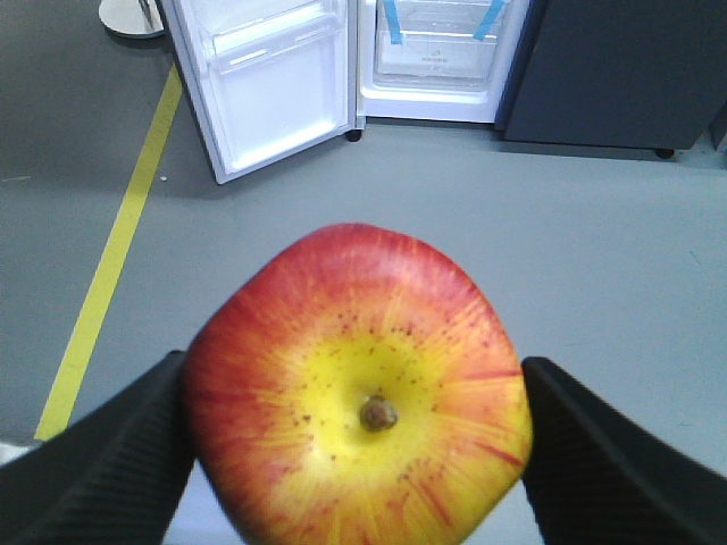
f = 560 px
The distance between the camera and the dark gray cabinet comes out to 1253 millimetres.
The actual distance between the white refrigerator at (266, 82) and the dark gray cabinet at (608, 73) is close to 753 millimetres.
